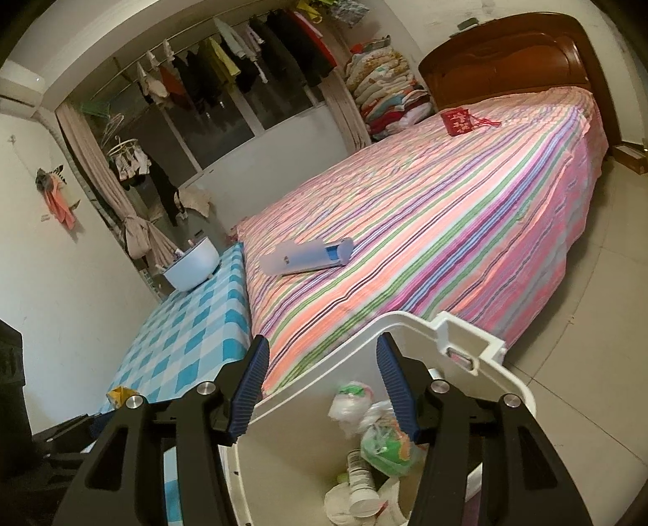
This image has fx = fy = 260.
Find the difference in distance from the camera, the white can at (358,485) versus the green bag at (385,448). Use cm.
2.5 cm
what depth is the spot at pixel (351,241) at
Use cm.
39.2 cm
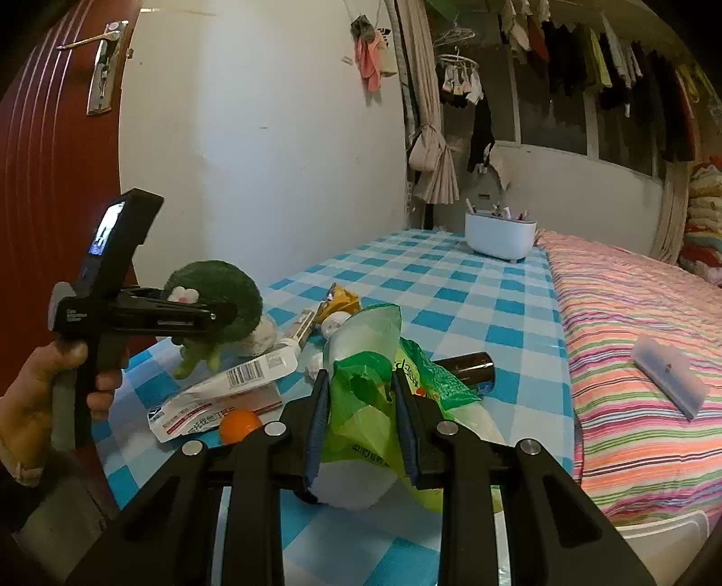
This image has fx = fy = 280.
Find the difference in distance from the camera, the yellow wrapper at (341,300) versus the white medicine box at (212,406). Use cm.
15.7 cm
what depth is the white pen holder at (501,235) at
Use cm.
64.7 cm
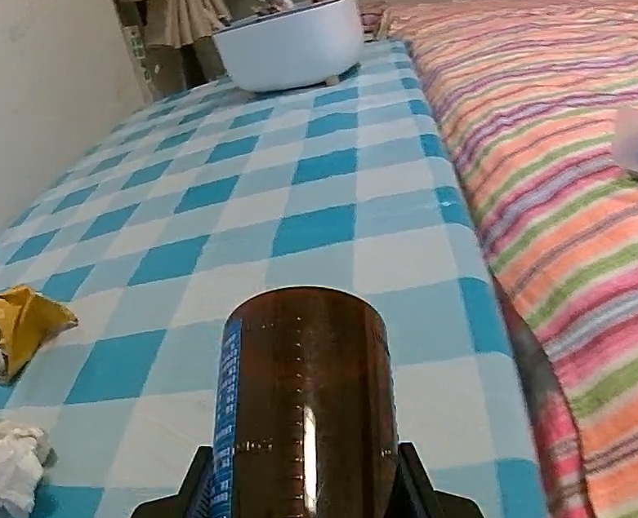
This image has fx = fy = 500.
Find the difference in distance from the camera, the wrapper at (24,323) versus the spot at pixel (262,413). Use cm.
19.8 cm
what depth is the tissue at (8,462) at
Use cm.
17.8 cm
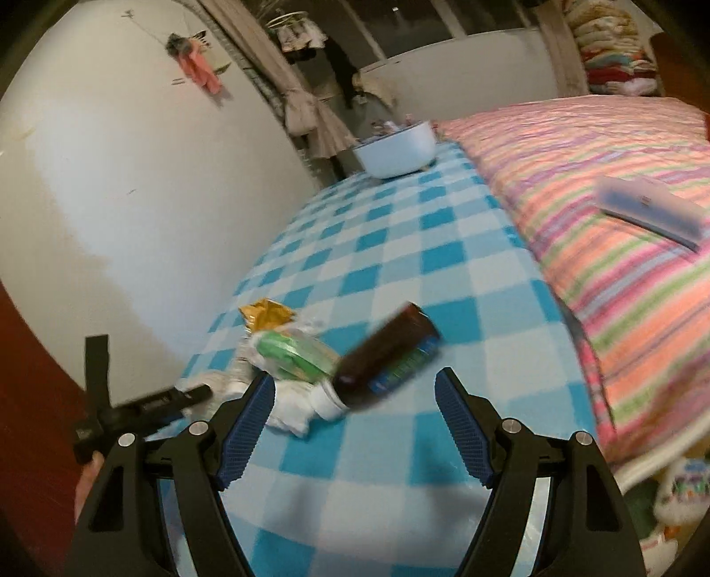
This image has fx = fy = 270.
Find the difference in distance from the camera, the tissue at (293,403) versus the spot at pixel (424,525). Use cm.
8.4 cm
what depth is the spot at pixel (257,472) at
Use cm.
20.3 cm
